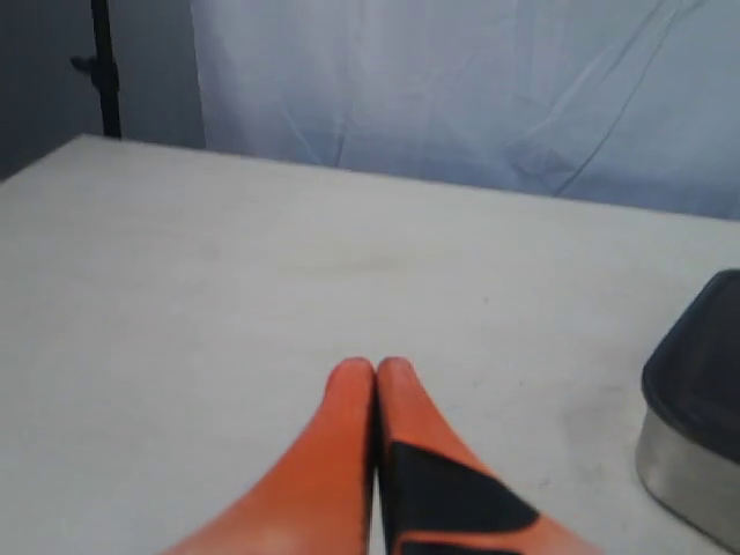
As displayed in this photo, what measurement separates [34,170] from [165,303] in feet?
0.99

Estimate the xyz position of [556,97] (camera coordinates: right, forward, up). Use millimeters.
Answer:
(229, 698, 188)

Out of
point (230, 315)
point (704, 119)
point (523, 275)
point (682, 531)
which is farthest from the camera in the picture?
point (704, 119)

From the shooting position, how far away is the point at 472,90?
0.70 m

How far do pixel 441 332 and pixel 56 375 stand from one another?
0.27m

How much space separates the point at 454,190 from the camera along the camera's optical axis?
26.91 inches

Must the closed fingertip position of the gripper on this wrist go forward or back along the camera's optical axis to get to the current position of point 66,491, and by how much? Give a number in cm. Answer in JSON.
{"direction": "forward", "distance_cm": 18.6}

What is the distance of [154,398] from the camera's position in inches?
14.34

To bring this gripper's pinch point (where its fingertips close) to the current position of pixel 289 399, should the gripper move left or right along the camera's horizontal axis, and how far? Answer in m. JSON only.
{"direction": "left", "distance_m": 0.053}

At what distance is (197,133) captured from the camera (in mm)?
782

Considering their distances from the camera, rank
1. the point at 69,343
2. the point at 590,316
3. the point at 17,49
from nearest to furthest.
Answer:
the point at 69,343
the point at 590,316
the point at 17,49

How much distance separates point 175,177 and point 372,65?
0.27 meters

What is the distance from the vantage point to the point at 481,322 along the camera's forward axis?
18.19 inches

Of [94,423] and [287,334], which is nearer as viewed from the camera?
[94,423]

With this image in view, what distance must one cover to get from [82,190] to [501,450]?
0.48 metres

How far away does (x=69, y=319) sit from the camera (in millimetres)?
420

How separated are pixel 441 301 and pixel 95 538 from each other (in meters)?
0.30

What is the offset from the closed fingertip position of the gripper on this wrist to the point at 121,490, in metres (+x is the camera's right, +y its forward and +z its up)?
(-0.134, 0.188, -0.096)

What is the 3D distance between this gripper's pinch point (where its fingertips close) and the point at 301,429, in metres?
0.25

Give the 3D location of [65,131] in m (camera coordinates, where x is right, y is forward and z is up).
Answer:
(-0.511, 0.969, 0.203)

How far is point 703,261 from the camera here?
587mm

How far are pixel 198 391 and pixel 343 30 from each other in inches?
18.94

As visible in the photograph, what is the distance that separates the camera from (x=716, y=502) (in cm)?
30.2

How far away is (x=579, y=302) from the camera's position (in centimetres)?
50.0

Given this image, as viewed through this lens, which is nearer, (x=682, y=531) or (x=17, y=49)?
(x=682, y=531)

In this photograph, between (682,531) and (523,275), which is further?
(523,275)

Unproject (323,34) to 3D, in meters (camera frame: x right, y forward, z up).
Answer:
(-0.055, 0.691, 0.263)
